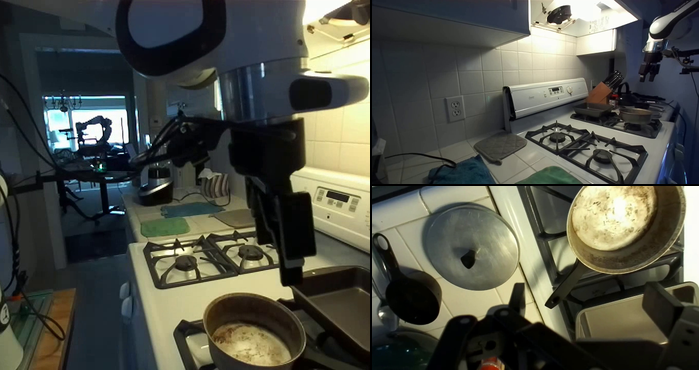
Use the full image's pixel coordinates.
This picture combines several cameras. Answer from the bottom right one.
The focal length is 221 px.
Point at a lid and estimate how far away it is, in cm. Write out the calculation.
Pixel: (482, 234)
Endpoints: (455, 206), (488, 289)
Apparent span = sqrt((488 - 455)**2 + (289 - 206)**2) = 89 px
True span ~ 15.5 cm
Distance = focal length * true span / apparent span = 221 * 15.5 / 89 = 38.5 cm
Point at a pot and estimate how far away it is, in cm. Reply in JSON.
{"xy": [618, 209], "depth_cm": 35.0}
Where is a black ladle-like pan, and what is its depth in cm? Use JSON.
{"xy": [413, 300], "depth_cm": 40.6}
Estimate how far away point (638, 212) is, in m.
0.35
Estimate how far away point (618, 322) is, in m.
0.47
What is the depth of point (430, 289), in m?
0.39
